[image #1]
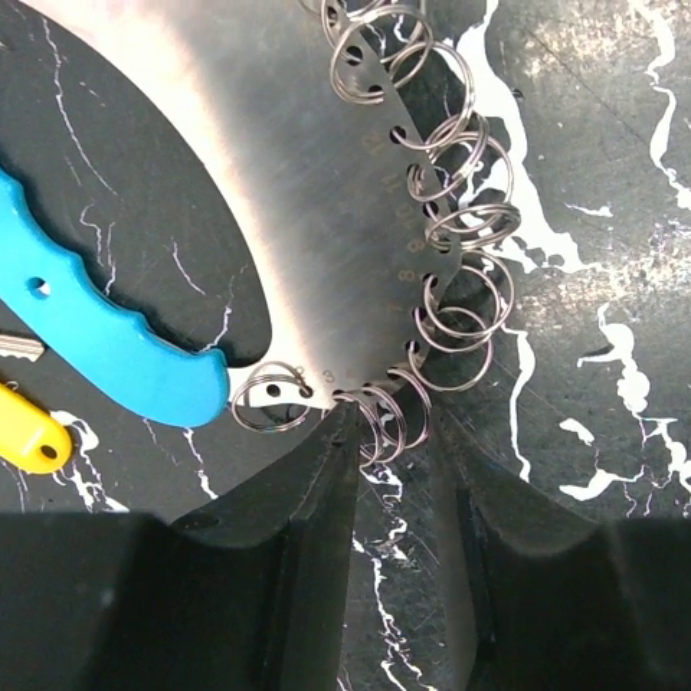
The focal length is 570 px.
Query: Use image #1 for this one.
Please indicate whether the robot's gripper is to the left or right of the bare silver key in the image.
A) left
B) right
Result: B) right
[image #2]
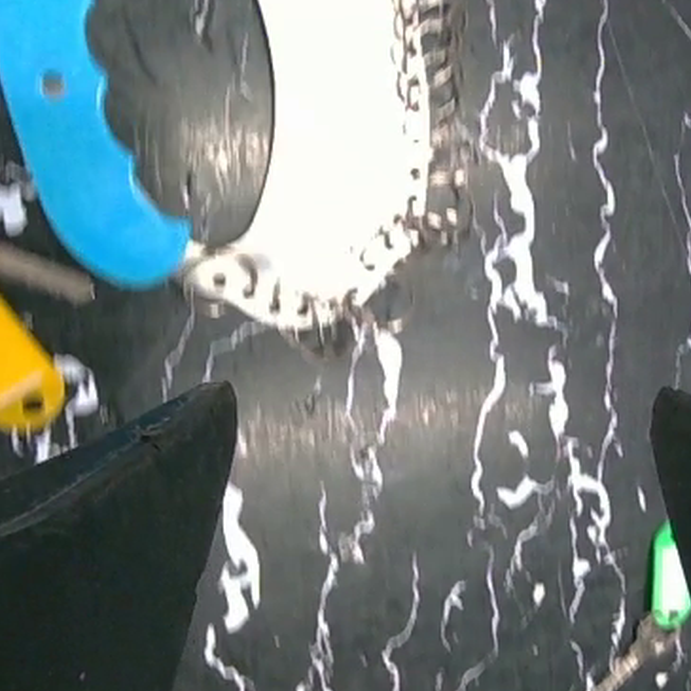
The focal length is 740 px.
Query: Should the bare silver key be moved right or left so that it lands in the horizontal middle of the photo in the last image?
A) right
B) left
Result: B) left
